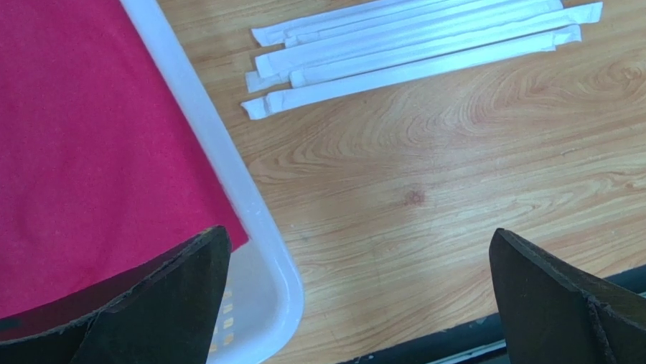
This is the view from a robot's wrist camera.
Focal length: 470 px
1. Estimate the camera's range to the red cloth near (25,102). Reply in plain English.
The depth is 24.1cm.
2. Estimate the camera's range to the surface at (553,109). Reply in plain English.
The depth is 35.2cm.
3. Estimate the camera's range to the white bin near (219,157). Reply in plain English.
The depth is 23.5cm.
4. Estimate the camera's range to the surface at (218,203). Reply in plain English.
The depth is 25.6cm.
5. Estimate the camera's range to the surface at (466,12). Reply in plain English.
The depth is 33.1cm.
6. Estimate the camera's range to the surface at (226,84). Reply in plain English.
The depth is 33.0cm.
